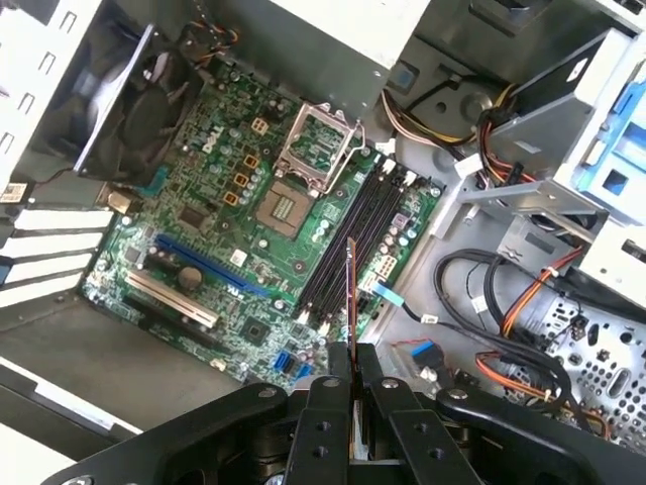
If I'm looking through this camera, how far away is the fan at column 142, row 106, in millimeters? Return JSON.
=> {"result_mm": 242}
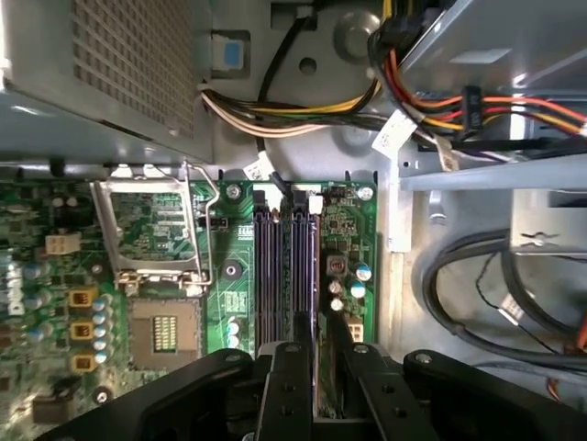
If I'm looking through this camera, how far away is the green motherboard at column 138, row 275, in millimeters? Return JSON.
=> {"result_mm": 194}
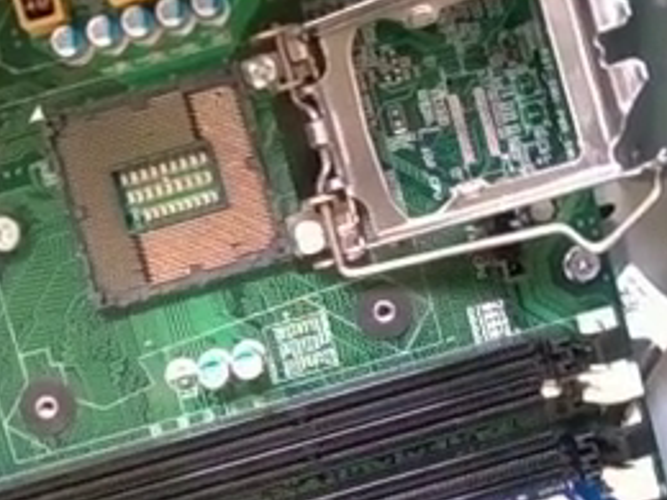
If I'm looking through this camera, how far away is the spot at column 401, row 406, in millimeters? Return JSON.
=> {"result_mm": 212}
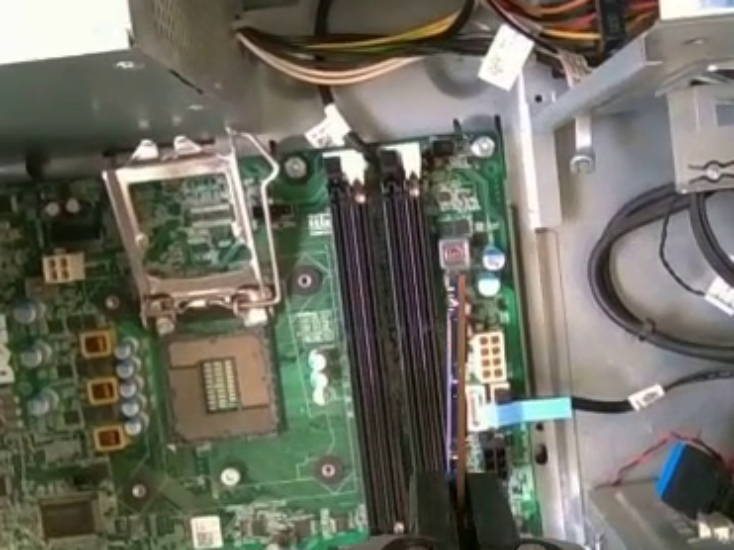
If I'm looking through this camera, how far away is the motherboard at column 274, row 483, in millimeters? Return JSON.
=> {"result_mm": 308}
